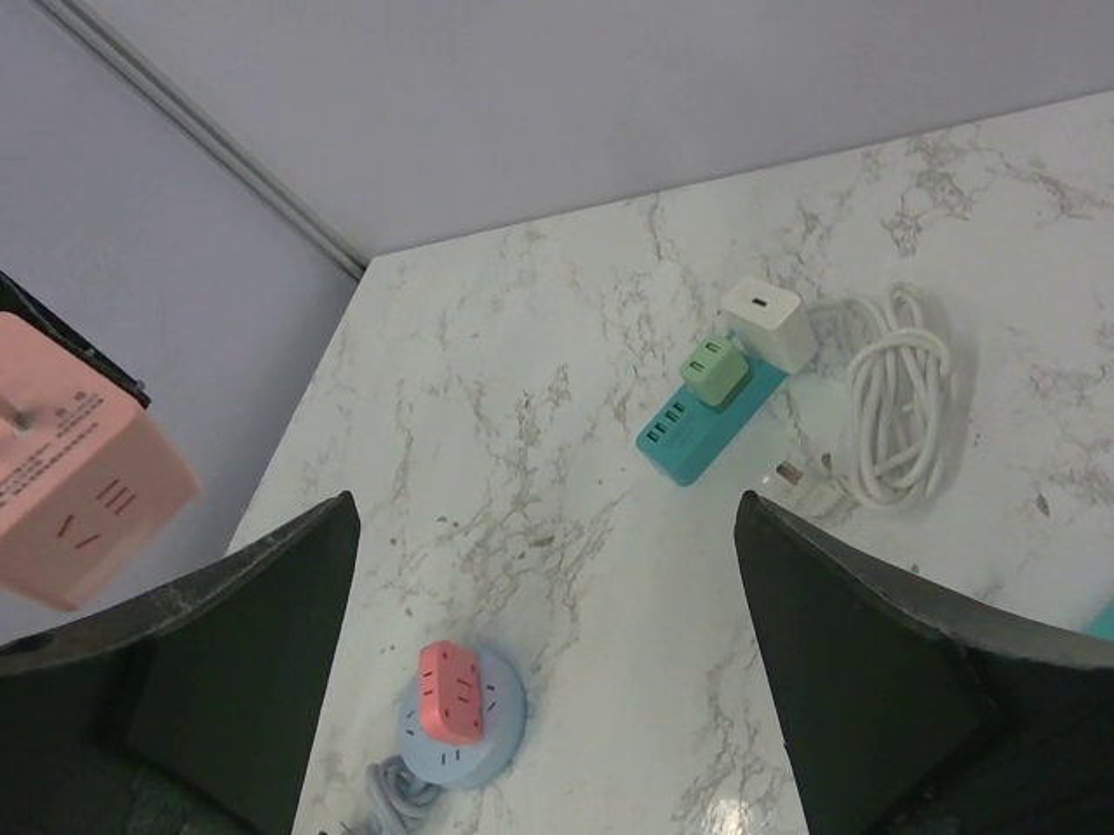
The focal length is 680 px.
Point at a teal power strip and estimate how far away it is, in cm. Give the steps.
Pixel: (686, 434)
Edge pixels: (683, 386), (735, 432)
Size in the image = sqrt((735 - 683)**2 + (432 - 386)**2) = 69 px
Physical size ~ 5.5 cm
Depth = focal length * physical size / size in the image = 680 * 5.5 / 69 = 54.2 cm
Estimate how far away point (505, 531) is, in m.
0.612
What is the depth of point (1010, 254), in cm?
48.7
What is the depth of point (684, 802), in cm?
42.1
